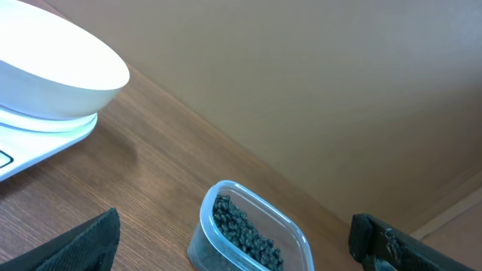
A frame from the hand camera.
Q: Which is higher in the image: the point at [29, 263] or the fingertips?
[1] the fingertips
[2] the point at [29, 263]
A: 1
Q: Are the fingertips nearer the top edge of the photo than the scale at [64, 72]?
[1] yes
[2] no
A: 2
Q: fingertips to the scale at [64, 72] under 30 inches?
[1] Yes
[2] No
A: 1
